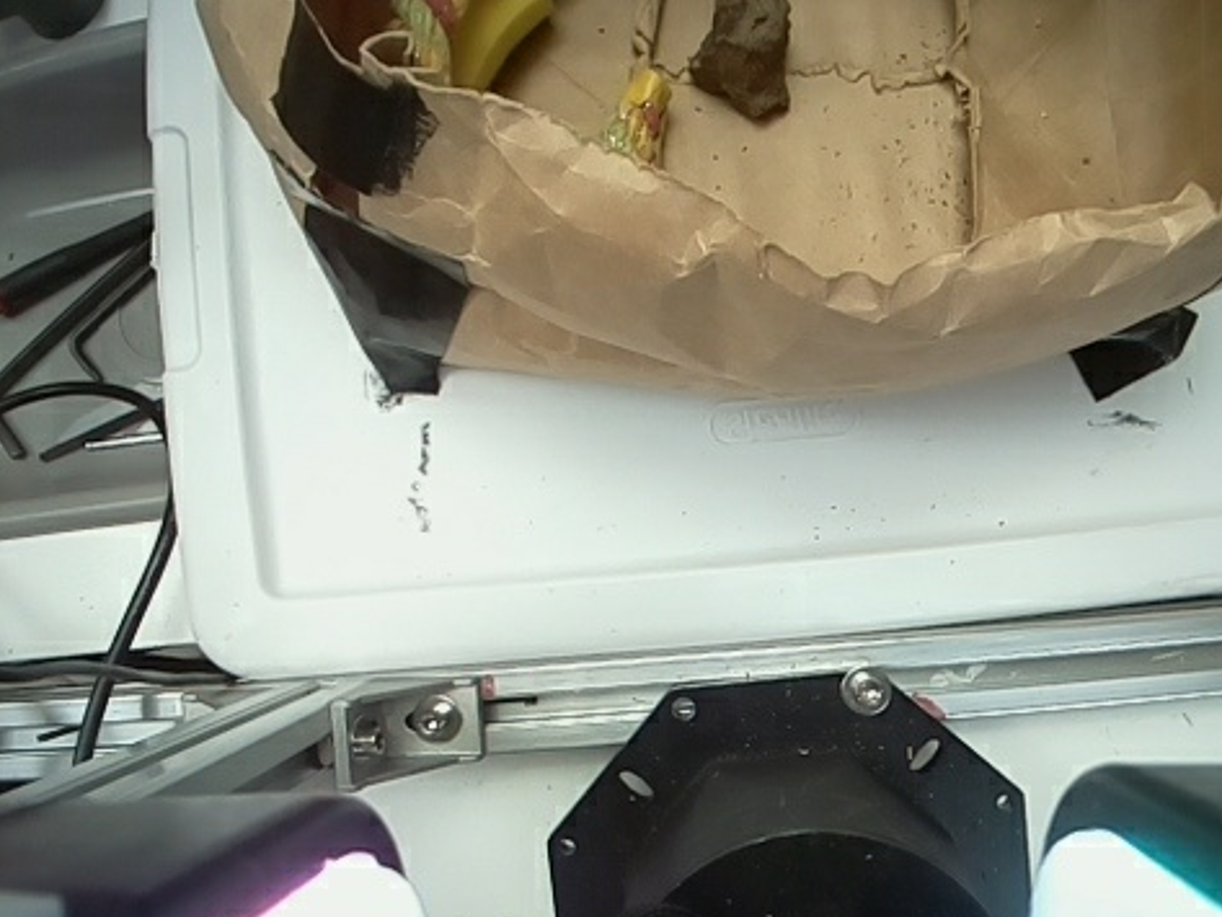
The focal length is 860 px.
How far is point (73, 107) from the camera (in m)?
0.299
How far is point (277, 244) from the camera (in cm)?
28.3
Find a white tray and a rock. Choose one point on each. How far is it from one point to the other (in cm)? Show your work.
White tray: at (768, 525), depth ~ 27.4 cm
Rock: at (742, 42), depth ~ 25.2 cm
Offset across the image ~ 14.6 cm
Depth offset = 27.4 - 25.2 = 2.2 cm
Distance = sqrt(offset across the image**2 + depth offset**2) = sqrt(14.6**2 + 2.2**2) = 14.8 cm
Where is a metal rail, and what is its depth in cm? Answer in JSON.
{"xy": [1078, 654], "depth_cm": 26.9}
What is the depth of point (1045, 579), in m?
0.268
